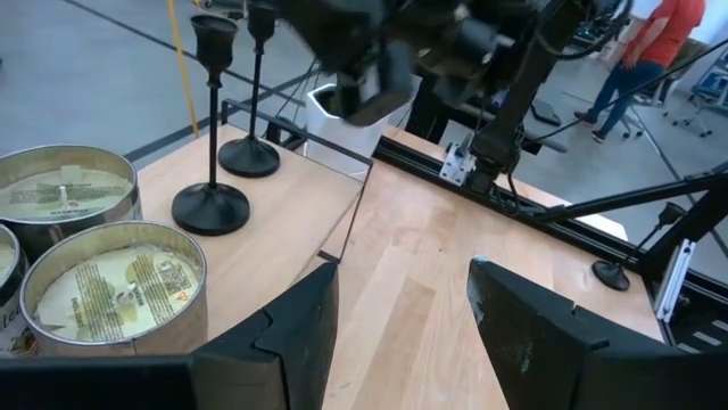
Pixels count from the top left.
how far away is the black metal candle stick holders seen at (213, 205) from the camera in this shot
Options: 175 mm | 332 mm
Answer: 332 mm
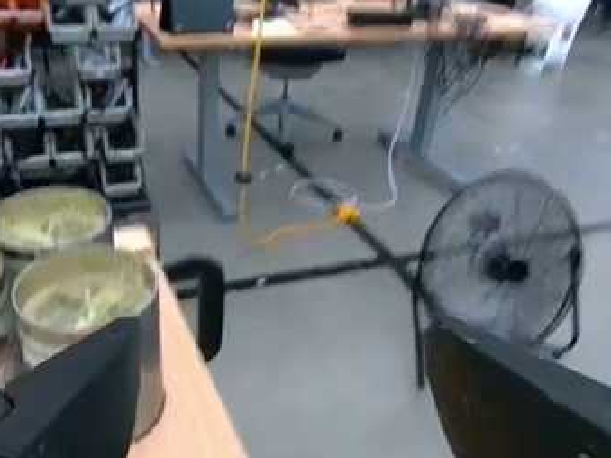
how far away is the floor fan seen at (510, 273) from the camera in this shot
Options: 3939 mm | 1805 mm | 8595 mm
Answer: 1805 mm
